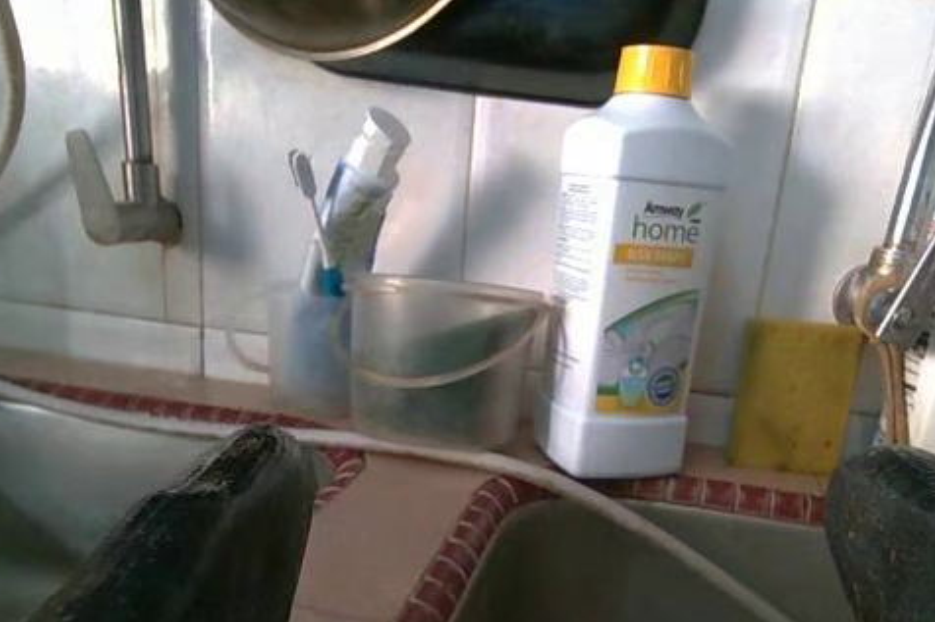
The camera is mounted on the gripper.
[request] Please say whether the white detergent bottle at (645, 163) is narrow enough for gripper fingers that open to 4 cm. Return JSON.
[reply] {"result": false}
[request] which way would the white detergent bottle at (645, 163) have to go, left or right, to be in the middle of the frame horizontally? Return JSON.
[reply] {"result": "left"}
